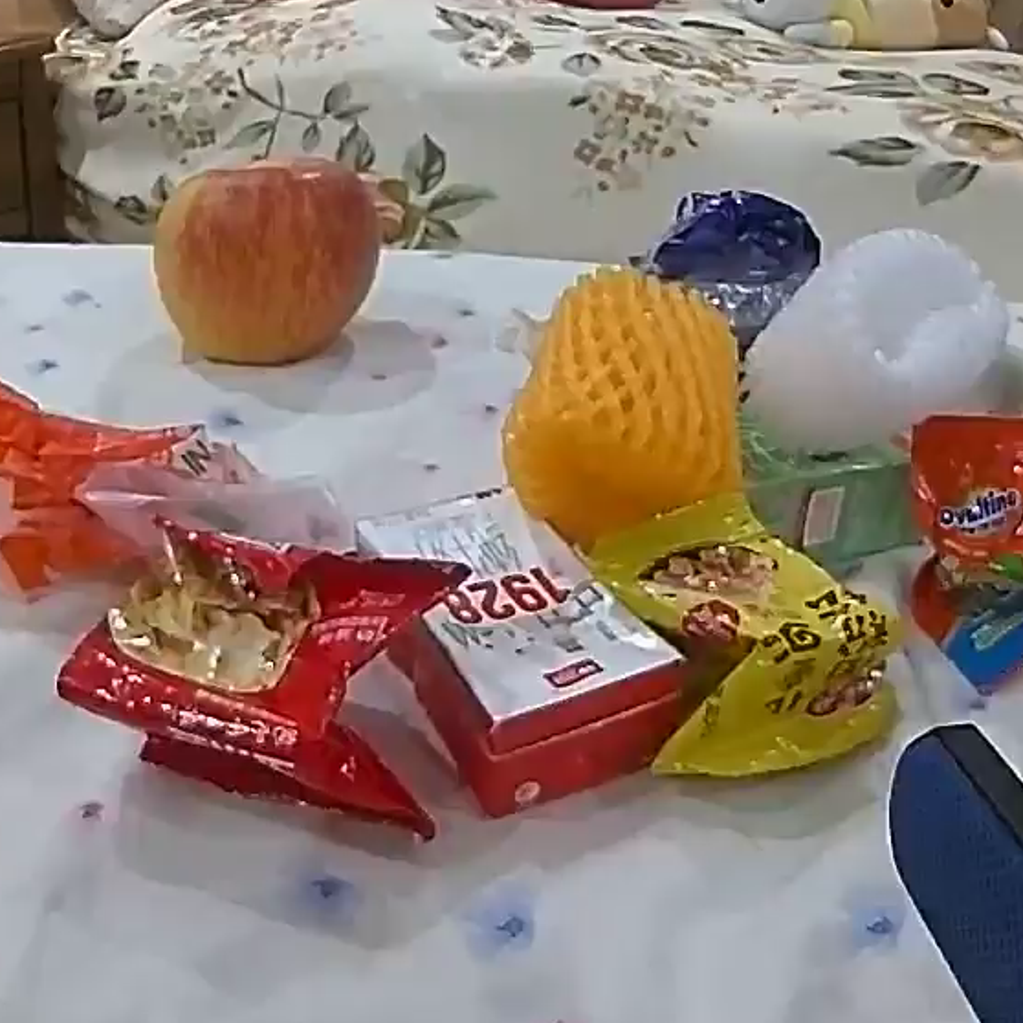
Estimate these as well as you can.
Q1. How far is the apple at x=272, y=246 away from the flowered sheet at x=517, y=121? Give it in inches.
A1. ~31.4 inches.

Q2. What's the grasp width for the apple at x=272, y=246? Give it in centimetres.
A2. ~8.6 centimetres.

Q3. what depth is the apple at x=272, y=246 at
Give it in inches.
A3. ~16.3 inches.

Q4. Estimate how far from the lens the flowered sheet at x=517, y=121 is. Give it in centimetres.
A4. ~115.8 centimetres.

